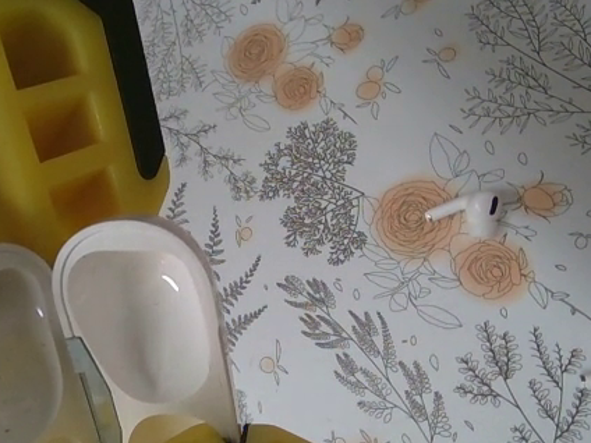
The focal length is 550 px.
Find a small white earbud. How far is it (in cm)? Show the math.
Pixel: (482, 206)
Endpoints: (439, 206), (498, 217)
Size in the image = sqrt((498 - 439)^2 + (217 - 206)^2) = 60 px
True size: about 2.6 cm
Depth = focal length * true size / size in the image = 550 * 2.6 / 60 = 23.8 cm
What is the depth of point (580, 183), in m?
0.236
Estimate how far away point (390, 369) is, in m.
0.252
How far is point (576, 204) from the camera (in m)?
0.234
